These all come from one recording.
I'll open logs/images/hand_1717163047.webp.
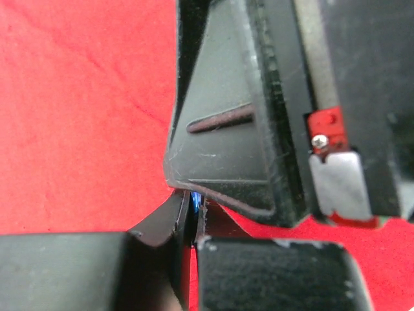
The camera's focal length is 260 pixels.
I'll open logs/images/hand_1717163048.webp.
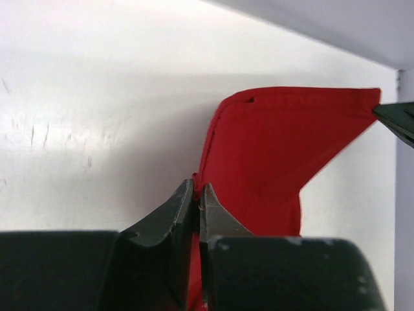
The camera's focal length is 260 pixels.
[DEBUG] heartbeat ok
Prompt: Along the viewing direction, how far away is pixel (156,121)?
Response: Approx. 15.4 inches

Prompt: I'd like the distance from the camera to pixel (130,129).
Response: Approx. 14.6 inches

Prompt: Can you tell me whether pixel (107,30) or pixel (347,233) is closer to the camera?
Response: Pixel (107,30)

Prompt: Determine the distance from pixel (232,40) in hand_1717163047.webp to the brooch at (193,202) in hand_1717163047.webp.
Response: Approx. 2.6 inches

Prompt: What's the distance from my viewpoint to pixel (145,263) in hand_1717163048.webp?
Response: Approx. 1.8 inches

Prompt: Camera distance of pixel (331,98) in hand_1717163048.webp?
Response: Approx. 14.6 inches

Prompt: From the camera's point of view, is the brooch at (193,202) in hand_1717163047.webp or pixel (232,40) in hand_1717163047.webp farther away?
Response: The brooch at (193,202) in hand_1717163047.webp

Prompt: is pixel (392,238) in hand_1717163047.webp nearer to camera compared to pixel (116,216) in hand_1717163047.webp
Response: Yes

